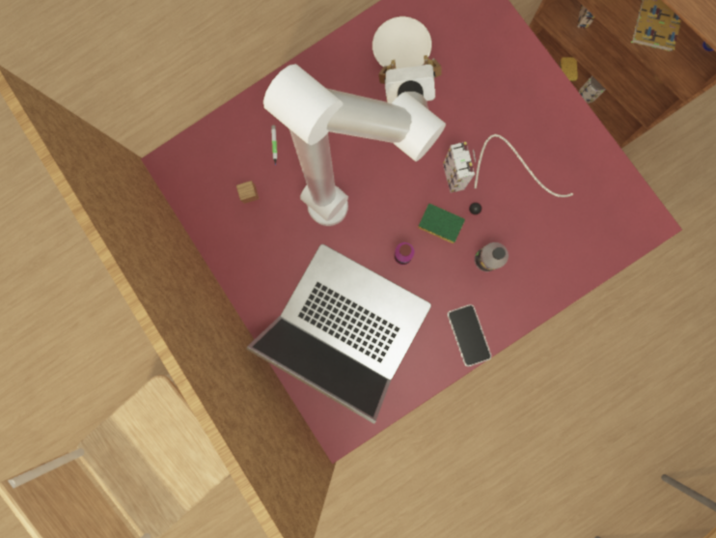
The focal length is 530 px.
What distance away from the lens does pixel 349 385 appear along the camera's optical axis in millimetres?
1312

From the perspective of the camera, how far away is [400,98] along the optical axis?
931 mm

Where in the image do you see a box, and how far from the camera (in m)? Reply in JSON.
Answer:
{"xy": [458, 167], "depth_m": 1.316}

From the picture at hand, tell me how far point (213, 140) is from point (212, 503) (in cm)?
160.7

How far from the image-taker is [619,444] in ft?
7.38

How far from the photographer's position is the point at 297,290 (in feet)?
4.80

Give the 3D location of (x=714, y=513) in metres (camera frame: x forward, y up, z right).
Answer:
(2.213, -1.006, 1.469)

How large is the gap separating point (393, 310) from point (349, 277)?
0.490 ft

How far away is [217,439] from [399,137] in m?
0.60

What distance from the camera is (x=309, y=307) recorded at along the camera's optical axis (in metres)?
1.46

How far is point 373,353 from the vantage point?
4.721 feet

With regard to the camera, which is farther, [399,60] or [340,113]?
[399,60]

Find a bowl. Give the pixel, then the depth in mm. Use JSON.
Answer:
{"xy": [401, 42], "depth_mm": 1518}

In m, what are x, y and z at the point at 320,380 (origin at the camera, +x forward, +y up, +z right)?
(1.276, -0.267, -0.090)

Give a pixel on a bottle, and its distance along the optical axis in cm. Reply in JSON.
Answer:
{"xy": [491, 257], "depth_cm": 132.3}

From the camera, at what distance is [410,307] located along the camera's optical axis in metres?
1.45

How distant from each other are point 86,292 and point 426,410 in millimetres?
1623

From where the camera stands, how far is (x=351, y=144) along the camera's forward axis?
1.50m

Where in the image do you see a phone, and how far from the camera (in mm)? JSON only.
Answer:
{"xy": [469, 335], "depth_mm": 1437}

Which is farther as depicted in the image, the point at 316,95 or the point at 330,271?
the point at 330,271
